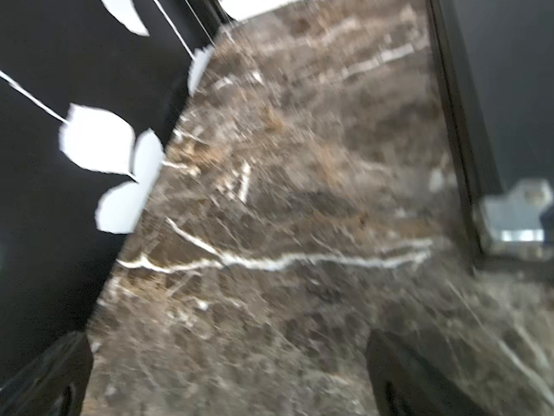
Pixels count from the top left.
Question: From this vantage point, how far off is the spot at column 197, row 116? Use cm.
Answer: ~35.3 cm

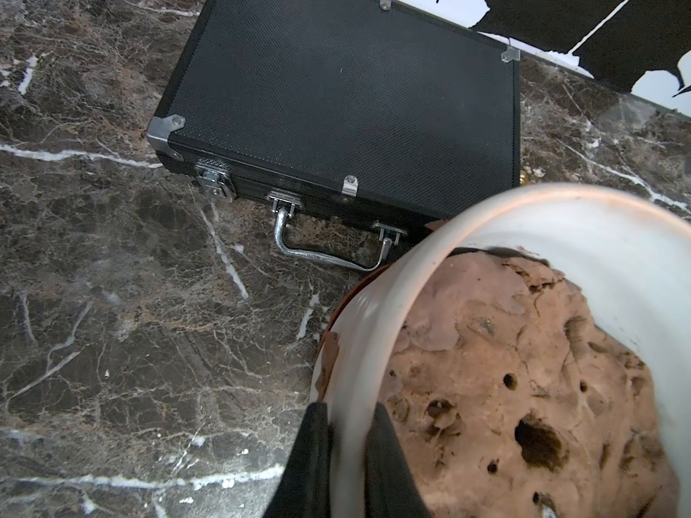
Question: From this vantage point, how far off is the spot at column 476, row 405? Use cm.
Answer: ~12.1 cm

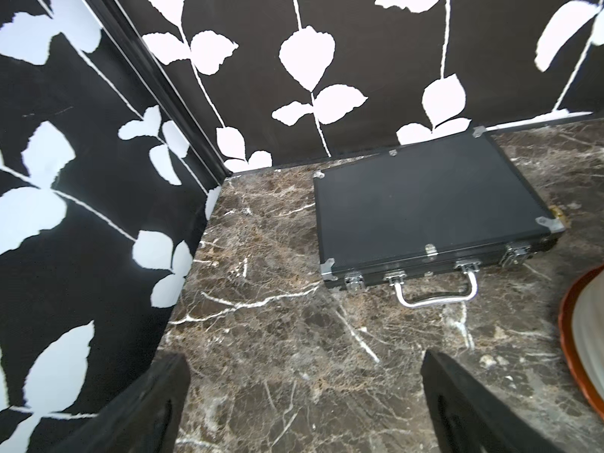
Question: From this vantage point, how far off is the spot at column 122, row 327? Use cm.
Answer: ~42.2 cm

